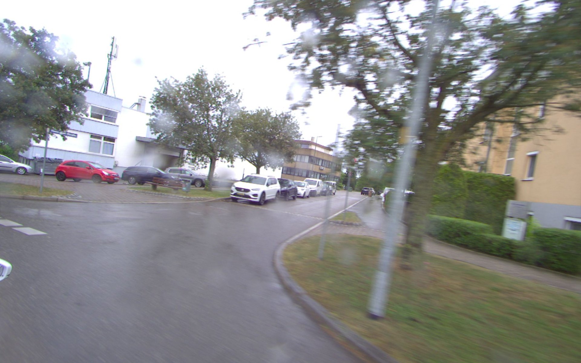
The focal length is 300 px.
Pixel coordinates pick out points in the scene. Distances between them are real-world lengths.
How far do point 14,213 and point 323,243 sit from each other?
312 inches

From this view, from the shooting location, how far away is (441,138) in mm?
6248

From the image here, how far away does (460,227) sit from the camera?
10484mm

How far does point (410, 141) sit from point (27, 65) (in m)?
14.6

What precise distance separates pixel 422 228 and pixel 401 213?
2.01 meters

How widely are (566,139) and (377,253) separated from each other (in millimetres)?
11215

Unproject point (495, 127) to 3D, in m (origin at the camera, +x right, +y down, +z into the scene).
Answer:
(3.61, -1.05, 5.29)

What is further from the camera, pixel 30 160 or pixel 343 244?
pixel 30 160

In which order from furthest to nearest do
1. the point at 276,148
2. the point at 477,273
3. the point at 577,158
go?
the point at 276,148
the point at 577,158
the point at 477,273

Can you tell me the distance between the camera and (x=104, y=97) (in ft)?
99.9

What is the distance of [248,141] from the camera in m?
23.1

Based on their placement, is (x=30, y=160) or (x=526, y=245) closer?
(x=526, y=245)

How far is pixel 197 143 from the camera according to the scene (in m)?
18.0

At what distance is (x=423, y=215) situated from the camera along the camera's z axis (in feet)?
17.5

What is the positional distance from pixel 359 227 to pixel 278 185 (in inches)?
329

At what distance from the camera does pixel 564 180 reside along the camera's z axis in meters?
11.8

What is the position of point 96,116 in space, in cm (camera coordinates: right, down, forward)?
(-2249, -817, 3443)

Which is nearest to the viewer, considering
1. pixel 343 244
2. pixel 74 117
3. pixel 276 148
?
pixel 343 244

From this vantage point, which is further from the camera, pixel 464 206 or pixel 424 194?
pixel 464 206

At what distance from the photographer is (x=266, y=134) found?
2383 centimetres

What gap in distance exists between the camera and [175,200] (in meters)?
14.1

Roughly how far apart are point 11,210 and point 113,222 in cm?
272

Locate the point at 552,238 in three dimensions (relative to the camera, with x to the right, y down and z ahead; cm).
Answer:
(692, 126, 793)
